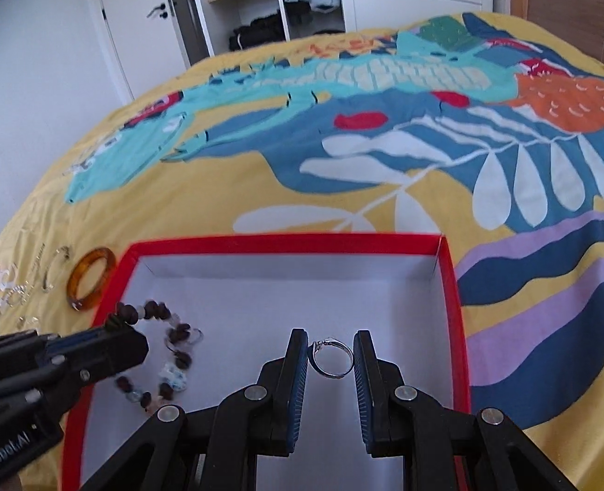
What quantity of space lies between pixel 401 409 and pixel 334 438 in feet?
0.219

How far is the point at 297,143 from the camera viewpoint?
0.940ft

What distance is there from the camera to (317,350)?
0.471 feet

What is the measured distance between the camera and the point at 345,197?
0.711ft

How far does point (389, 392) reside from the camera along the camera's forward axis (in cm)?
7.7

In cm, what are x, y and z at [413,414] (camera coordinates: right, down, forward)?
(2.9, 4.5, 6.3)

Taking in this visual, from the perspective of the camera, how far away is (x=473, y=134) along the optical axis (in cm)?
24.2

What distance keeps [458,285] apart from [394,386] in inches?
3.76

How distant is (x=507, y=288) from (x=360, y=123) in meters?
0.237

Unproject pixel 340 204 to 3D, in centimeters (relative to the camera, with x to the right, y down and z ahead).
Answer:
(2.9, -3.1, 21.2)

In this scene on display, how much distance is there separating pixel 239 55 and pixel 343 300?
0.996m

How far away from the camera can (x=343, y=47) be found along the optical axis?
64.7 cm

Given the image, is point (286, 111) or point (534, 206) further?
point (286, 111)

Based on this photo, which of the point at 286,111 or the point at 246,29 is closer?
the point at 286,111

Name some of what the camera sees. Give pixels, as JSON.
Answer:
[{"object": "thin silver ring", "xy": [332, 360]}]

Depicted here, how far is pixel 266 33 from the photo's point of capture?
1.186 metres

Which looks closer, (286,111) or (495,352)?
(495,352)

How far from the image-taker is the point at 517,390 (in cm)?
10.0
